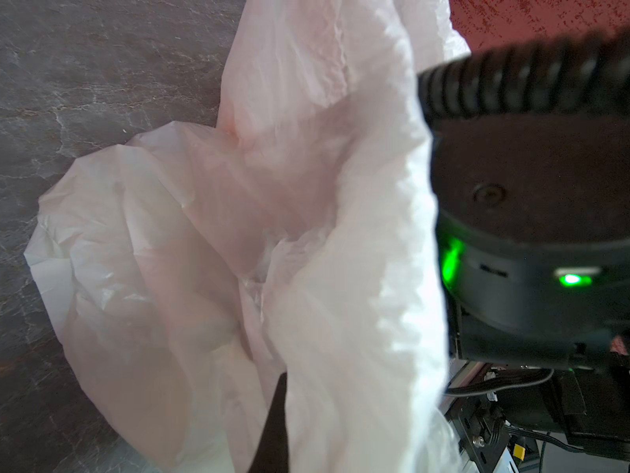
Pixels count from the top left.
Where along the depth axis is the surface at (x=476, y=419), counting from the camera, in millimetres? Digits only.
340
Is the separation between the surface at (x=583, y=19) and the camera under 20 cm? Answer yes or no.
no
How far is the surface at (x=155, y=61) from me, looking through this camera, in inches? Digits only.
11.3
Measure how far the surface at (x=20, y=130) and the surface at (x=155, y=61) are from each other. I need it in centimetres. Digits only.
15.4
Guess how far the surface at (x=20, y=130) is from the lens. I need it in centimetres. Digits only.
19.2
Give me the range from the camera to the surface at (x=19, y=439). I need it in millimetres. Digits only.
139
